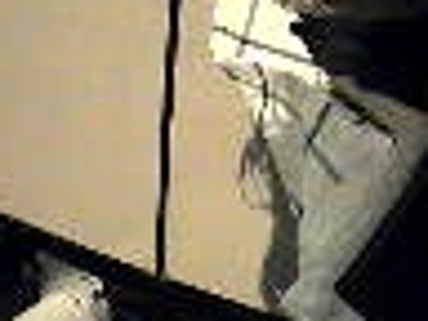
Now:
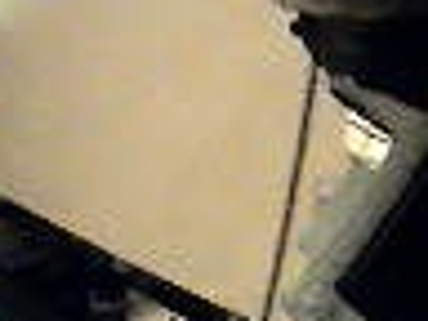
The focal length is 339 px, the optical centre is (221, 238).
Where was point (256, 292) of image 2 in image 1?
[146, 238]
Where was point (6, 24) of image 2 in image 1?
out of view
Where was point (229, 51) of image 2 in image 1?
out of view
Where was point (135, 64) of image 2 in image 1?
[8, 7]
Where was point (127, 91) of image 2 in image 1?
[2, 37]
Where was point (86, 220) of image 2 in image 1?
out of view
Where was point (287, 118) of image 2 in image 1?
[154, 36]
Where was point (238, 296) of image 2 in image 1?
[130, 245]
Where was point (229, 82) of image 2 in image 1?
[94, 7]
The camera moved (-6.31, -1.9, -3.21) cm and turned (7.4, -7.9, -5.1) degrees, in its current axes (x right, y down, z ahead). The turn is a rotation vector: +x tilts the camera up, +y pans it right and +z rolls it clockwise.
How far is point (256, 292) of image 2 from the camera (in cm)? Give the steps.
Same point in image 1: (146, 238)
Lens distortion: small
With the camera's turn undone = (146, 238) rotated by (-7.4, 7.9, 5.1) degrees = (192, 277)
Parallax in x = 192 - 256 = -64 px
Pixels from centre = 192 - 221 = -29 px
Depth = (focal length · move right - pixels from centre · move ahead) / parallax = (339 · (-6.31) - (-29) · (-3.21)) / (-64) = (-2139.09 - 93.09) / (-64) = -2232.18 / (-64) = 34.9 cm
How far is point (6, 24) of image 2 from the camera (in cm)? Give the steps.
Same point in image 1: out of view, so can't triangulate
Depth by eye ≈ 53.4 cm
